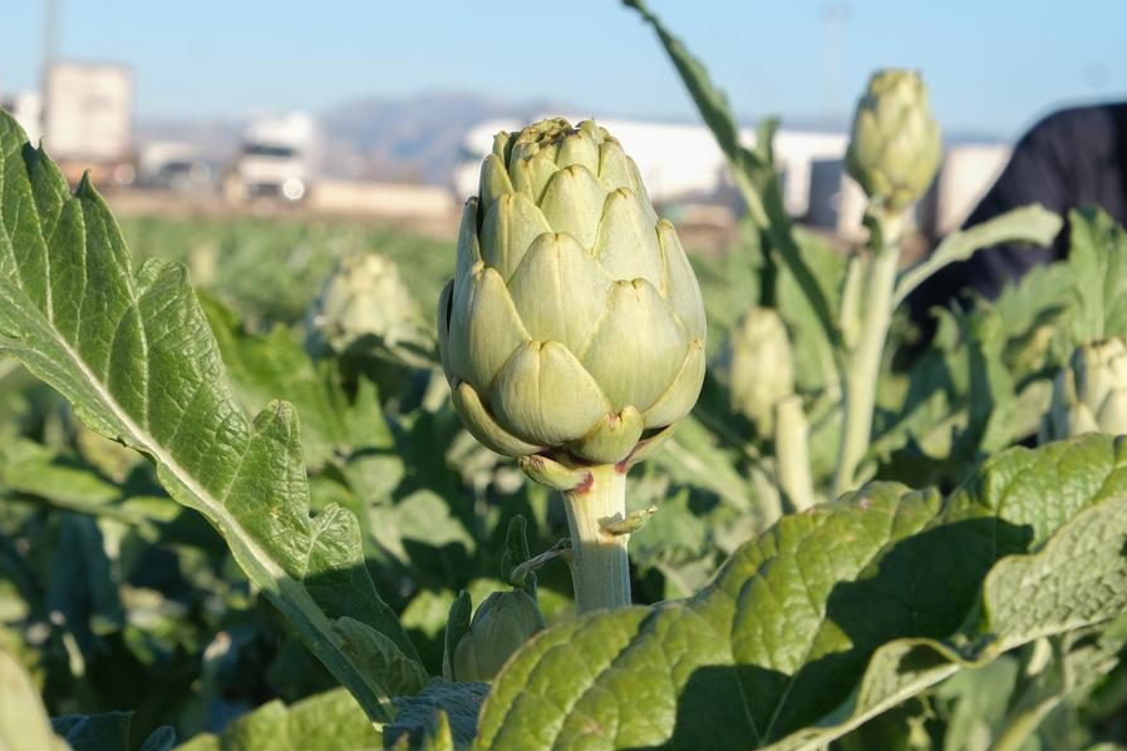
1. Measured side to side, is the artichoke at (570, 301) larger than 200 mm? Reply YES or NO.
NO
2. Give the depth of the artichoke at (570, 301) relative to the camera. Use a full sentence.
The camera sees the artichoke at (570, 301) at a depth of 83.9 cm.
